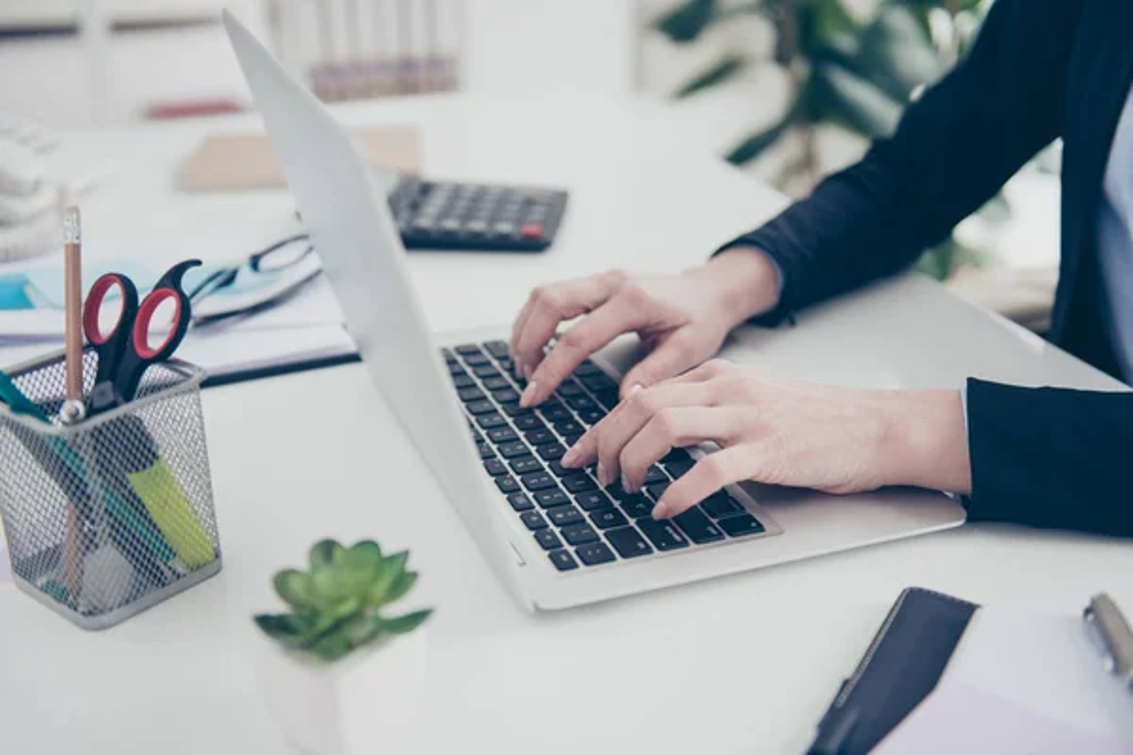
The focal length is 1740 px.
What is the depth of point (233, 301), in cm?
110.9
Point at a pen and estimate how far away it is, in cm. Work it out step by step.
Location: (1111, 637)
Opposite edges: (1096, 595), (1132, 691)
Size in the image = sqrt((1132 - 1096)**2 + (691 - 595)**2) = 103 px
Physical size ~ 4.5 cm
Depth = focal length * physical size / size in the image = 1740 * 4.5 / 103 = 76.0 cm
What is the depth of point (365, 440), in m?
0.976
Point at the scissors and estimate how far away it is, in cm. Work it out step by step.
Location: (133, 333)
Opposite edges: (91, 414), (186, 261)
Size in the image = sqrt((186 - 91)**2 + (414 - 261)**2) = 180 px
Physical size ~ 8.5 cm
Depth = focal length * physical size / size in the image = 1740 * 8.5 / 180 = 82.2 cm
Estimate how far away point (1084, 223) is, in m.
1.183
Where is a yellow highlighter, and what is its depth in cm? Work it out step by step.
Location: (172, 514)
Opposite edges: (146, 469), (204, 565)
Size in the image = sqrt((204 - 146)**2 + (565 - 469)**2) = 112 px
Physical size ~ 5.3 cm
Depth = focal length * physical size / size in the image = 1740 * 5.3 / 112 = 82.3 cm
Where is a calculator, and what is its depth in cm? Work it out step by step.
Location: (476, 216)
Opposite edges: (393, 212), (561, 219)
Size in the image = sqrt((561 - 393)**2 + (219 - 212)**2) = 168 px
Physical size ~ 12.6 cm
Depth = focal length * physical size / size in the image = 1740 * 12.6 / 168 = 130.5 cm
